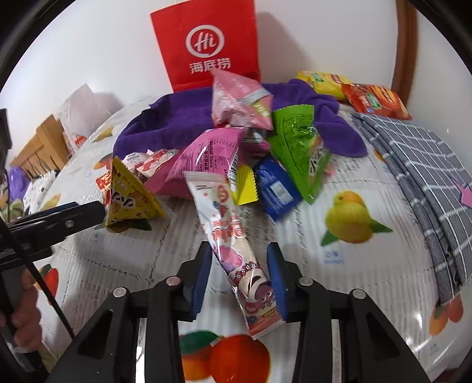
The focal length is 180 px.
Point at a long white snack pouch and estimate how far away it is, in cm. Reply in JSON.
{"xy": [218, 214], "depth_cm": 11.8}
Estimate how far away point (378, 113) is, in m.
0.270
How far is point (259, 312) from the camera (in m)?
0.092
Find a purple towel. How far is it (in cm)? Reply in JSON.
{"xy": [179, 116], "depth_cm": 33.0}
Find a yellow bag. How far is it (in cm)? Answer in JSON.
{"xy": [323, 83], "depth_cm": 33.0}
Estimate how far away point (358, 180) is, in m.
0.183
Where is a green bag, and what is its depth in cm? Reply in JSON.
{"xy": [295, 144], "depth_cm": 14.2}
